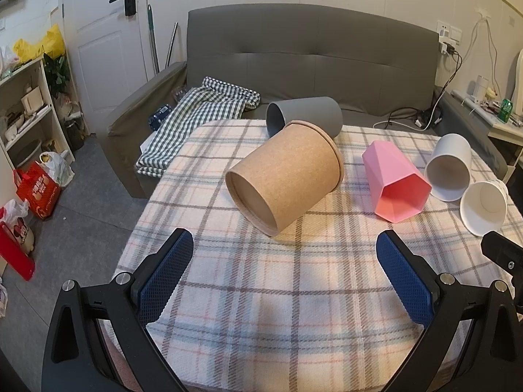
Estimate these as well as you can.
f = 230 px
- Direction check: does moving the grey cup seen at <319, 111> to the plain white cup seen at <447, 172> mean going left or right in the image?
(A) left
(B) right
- B
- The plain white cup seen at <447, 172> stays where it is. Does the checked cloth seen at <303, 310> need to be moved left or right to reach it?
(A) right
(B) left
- A
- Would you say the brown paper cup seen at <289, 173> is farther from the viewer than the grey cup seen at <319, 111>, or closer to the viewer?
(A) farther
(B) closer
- B
